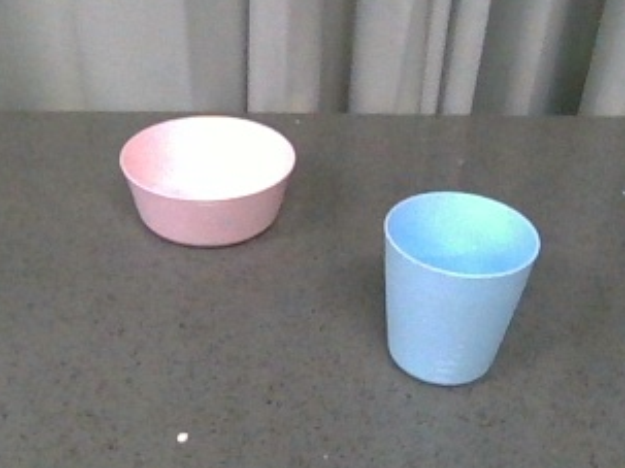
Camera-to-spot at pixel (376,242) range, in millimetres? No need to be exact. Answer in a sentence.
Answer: That's 569 mm.
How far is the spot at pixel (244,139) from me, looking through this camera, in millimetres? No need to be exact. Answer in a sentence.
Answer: I'd say 610 mm.
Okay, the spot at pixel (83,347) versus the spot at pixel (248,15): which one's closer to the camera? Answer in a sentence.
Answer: That would be the spot at pixel (83,347).
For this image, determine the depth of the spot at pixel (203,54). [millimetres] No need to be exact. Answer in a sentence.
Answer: I'd say 699 mm.
